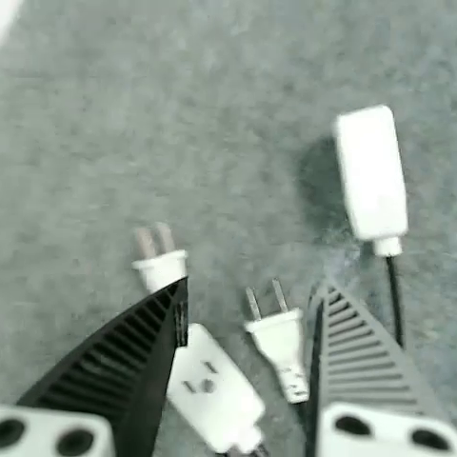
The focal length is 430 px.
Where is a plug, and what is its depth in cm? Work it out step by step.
Location: (276, 333)
Opposite edges: (255, 343), (302, 339)
Size in pixels = √((302 − 255)² + (343 − 339)²) = 47 px
Real size ≈ 2.0 cm
Distance from the camera = focal length × real size ÷ size in pixels = 430 × 2.0 ÷ 47 = 18.3 cm
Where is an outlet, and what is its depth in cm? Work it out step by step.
Location: (210, 390)
Opposite edges: (185, 418), (240, 371)
Size in pixels = √((240 − 185)² + (418 − 371)²) = 72 px
Real size ≈ 3.0 cm
Distance from the camera = focal length × real size ÷ size in pixels = 430 × 3.0 ÷ 72 = 17.9 cm
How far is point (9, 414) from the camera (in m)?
0.07
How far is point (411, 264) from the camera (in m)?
0.18
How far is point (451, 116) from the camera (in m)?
0.18
